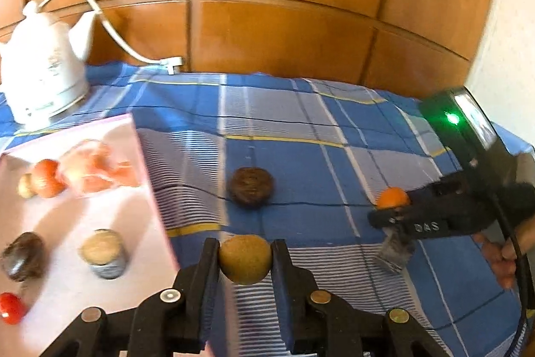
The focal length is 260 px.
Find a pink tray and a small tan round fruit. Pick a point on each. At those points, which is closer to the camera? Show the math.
Pink tray: pixel (143, 229), depth ≈ 21.0 cm
Small tan round fruit: pixel (244, 258), depth ≈ 10.6 cm
Comparison: 10.6 < 21.0
Closer to the camera: small tan round fruit
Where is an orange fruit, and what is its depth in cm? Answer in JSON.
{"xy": [46, 177], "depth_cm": 20.1}
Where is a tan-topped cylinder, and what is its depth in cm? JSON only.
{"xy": [103, 254], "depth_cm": 16.2}
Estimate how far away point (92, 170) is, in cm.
19.9
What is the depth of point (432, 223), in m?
0.153
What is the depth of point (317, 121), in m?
0.387
